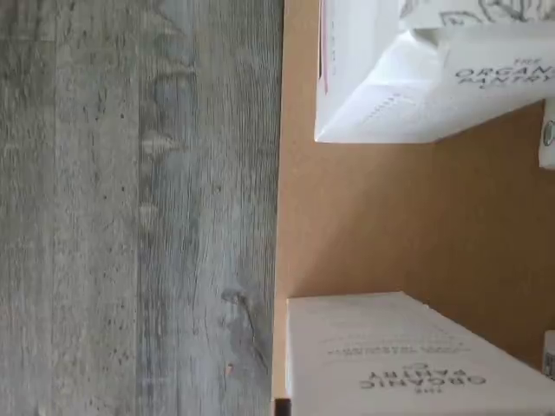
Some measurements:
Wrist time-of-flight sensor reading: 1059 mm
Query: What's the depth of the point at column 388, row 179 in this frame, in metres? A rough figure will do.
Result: 0.29 meters
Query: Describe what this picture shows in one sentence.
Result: Seen from above, white boxes printed with "The Organic Pantry" sit on a brown cardboard-like surface beside a grey wood-look floor.
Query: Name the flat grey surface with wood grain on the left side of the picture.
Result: wood-look plank floor
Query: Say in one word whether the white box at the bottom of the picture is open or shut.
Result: Shut
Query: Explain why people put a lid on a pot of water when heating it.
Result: A lid traps heat and steam, so the water boils sooner and uses less energy.
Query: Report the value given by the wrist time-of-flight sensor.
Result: The wrist time-of-flight sensor reads 1059 mm.
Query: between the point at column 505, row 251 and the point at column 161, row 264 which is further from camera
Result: the point at column 161, row 264
